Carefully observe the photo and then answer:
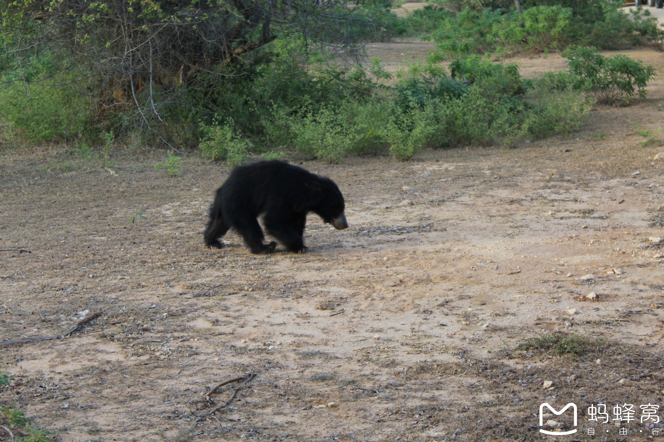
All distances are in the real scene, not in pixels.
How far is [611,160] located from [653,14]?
37.9m

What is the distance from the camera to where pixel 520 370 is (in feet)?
23.6

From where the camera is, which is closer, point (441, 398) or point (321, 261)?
point (441, 398)

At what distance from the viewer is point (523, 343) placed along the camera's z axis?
789 cm

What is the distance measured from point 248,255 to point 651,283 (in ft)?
13.2

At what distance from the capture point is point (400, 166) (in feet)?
63.4

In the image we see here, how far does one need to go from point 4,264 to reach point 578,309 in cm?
506

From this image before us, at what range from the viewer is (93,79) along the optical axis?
75.4 feet

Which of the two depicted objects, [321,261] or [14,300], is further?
[321,261]

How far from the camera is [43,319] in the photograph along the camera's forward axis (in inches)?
346

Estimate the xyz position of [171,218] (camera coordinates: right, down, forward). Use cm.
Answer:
(-179, -3, 1452)

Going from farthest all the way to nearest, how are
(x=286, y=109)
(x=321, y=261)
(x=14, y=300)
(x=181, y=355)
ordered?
1. (x=286, y=109)
2. (x=321, y=261)
3. (x=14, y=300)
4. (x=181, y=355)

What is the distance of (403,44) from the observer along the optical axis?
48187mm

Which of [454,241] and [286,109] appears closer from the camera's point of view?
[454,241]

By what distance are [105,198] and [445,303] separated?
783 cm

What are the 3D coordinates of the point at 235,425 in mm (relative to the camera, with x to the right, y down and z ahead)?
(-459, 979, 6230)

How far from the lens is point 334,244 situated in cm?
1268

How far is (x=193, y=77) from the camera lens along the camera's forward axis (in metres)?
22.9

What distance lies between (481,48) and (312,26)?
21.4 meters

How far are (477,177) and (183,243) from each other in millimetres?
5874

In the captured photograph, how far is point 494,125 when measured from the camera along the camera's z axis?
2147cm

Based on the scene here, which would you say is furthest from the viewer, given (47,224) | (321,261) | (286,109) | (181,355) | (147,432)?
(286,109)

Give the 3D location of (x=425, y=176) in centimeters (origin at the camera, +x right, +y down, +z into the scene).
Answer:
(128, -61, 1792)
